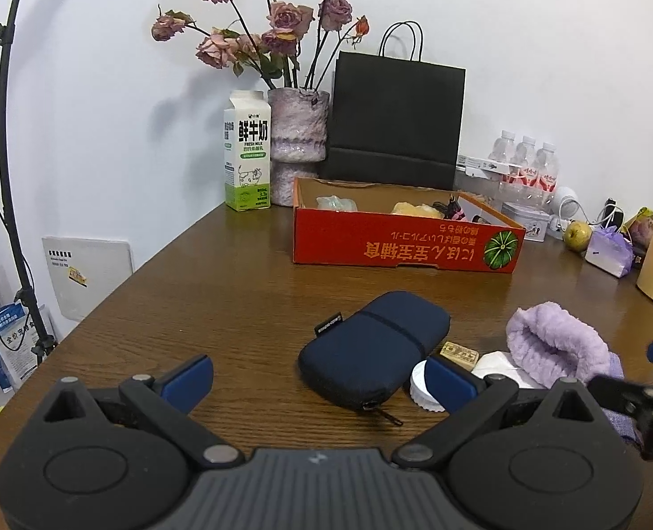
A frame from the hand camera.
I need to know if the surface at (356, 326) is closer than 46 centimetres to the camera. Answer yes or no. Yes.
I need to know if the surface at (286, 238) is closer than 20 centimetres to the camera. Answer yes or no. No.
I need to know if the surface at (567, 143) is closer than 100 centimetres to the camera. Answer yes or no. Yes.
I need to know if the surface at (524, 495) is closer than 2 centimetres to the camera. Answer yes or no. No.
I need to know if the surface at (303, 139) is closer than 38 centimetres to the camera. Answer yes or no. No.
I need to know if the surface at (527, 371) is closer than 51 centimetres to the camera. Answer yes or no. Yes.
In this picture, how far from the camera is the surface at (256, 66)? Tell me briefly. The depth is 52.6 centimetres.
